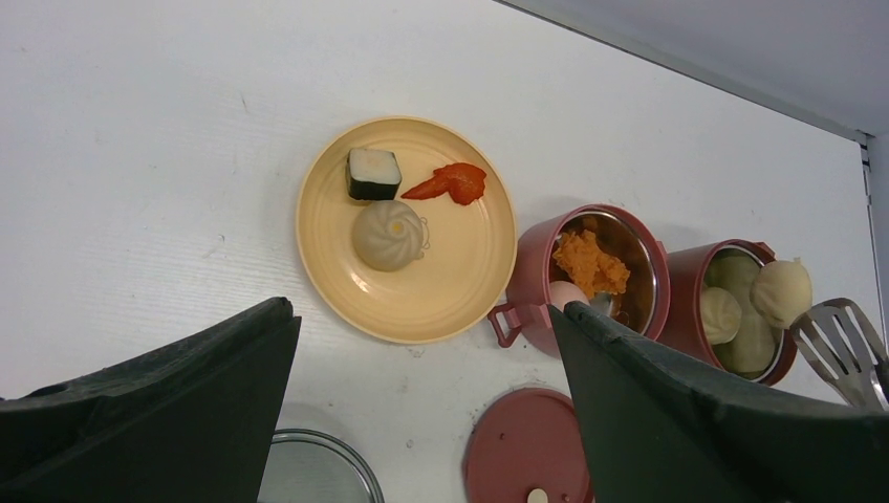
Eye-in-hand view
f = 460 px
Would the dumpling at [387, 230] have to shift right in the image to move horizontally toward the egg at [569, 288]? Yes
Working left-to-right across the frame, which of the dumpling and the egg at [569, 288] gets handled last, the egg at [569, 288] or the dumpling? The egg
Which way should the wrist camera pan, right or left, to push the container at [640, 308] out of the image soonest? Left
